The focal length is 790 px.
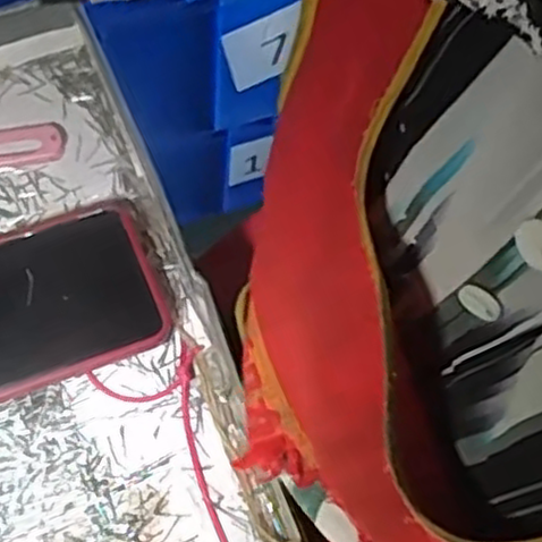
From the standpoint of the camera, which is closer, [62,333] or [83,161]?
[62,333]

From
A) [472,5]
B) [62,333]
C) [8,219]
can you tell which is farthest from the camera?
[8,219]

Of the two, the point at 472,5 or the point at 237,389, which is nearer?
the point at 472,5

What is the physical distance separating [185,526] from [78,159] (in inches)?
7.81

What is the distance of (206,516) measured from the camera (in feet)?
1.14

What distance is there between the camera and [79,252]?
1.222 feet

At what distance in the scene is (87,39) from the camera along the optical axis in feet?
1.43

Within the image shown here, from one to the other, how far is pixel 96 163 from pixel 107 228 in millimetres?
52

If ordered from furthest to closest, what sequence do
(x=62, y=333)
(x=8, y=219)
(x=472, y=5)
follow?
(x=8, y=219), (x=62, y=333), (x=472, y=5)

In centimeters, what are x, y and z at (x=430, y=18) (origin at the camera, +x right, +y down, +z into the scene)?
(3.6, -5.7, 19.5)

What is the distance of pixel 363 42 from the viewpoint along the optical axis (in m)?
0.23

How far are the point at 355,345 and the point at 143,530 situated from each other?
6.02 inches

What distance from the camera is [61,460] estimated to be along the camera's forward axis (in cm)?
34.9

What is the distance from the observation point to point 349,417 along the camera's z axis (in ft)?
0.88

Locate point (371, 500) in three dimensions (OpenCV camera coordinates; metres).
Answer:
(0.036, 0.082, 0.277)

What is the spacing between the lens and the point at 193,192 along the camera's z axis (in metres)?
1.09

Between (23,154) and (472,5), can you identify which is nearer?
(472,5)

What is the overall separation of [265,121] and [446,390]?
2.453 ft

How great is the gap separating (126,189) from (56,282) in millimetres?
71

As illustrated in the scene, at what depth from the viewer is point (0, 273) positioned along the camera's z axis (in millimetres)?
363

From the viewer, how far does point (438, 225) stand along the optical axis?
22.2 centimetres

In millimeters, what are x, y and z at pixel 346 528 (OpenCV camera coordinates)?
(29, 101, 301)

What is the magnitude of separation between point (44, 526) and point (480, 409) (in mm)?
206
